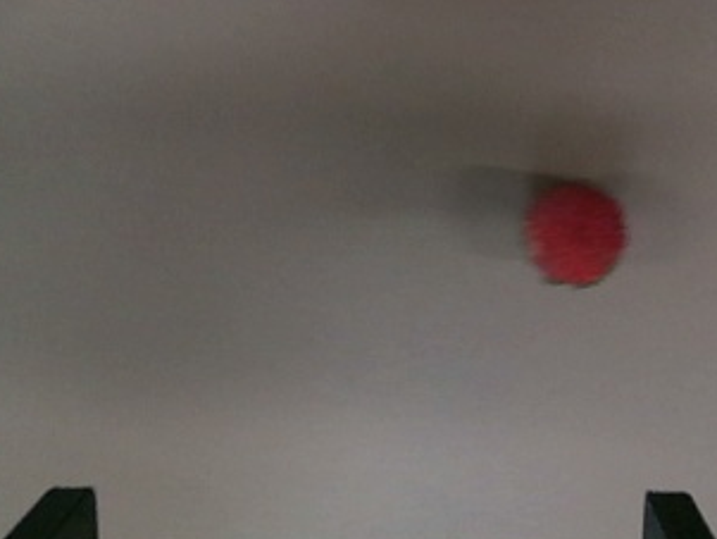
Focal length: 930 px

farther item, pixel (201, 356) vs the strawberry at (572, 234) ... pixel (201, 356)
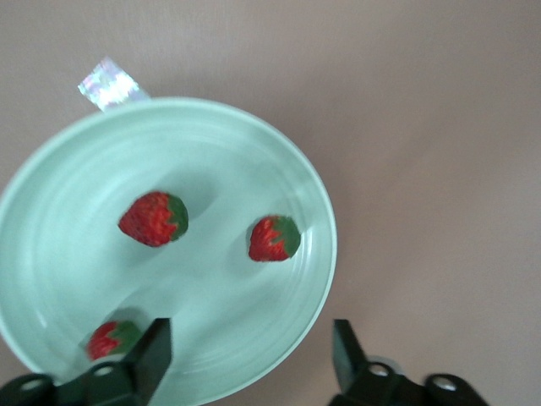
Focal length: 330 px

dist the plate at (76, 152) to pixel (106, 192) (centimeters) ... 2.8
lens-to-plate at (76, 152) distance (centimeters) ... 17.3
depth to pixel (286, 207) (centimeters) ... 22.3
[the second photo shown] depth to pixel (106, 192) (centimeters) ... 19.0
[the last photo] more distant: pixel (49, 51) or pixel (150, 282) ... pixel (150, 282)
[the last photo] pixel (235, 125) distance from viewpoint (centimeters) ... 19.0
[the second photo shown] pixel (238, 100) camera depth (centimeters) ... 20.6
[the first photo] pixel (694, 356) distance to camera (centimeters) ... 32.9
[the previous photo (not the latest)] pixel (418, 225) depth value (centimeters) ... 30.3
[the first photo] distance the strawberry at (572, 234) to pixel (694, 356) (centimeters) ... 8.8
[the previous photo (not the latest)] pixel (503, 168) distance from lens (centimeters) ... 28.7
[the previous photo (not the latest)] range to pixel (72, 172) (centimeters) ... 29.9
